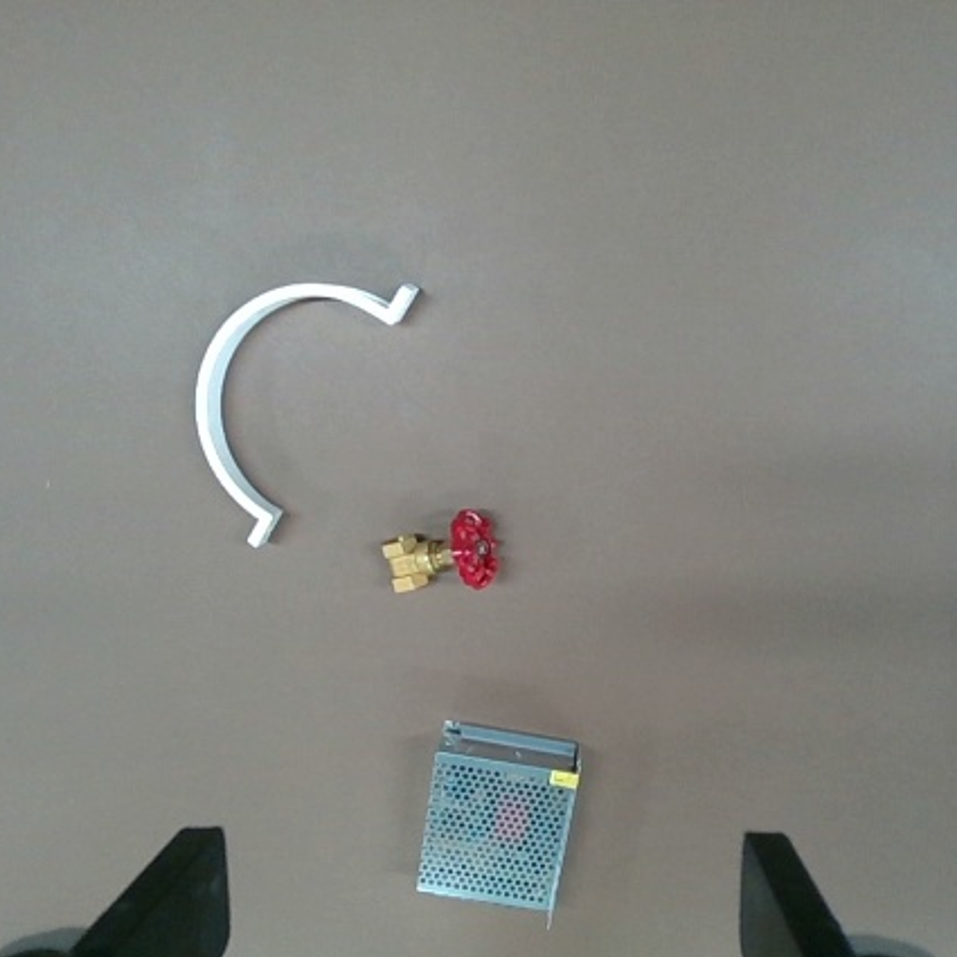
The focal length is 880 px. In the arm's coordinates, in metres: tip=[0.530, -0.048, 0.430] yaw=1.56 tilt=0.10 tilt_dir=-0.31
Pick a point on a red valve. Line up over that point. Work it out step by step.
Red valve: pixel (473, 530)
Spot straight below the gripper: (541, 526)
Offset right in the picture ≈ -0.042 m
Offset up in the picture ≈ 0.005 m
Picture right, in the arm's axes = (cos(yaw), sin(yaw)) = (cos(1.56), sin(1.56)) = (0.011, 1.000)
Picture up, in the arm's axes = (-sin(yaw), cos(yaw)) = (-1.000, 0.011)
Move = offset right × picture right + offset up × picture up = -0.042 × (0.011, 1.000) + 0.005 × (-1.000, 0.011) = (-0.005, -0.042) m
Goal = tip + move = (0.530, -0.048) + (-0.005, -0.042) = (0.525, -0.090) m
Length of the move = √((-0.005)² + (-0.042)²) = 0.042 m
Lined up to begin with (within 0.02 m)? 0.042 ≥ 0.02, so no
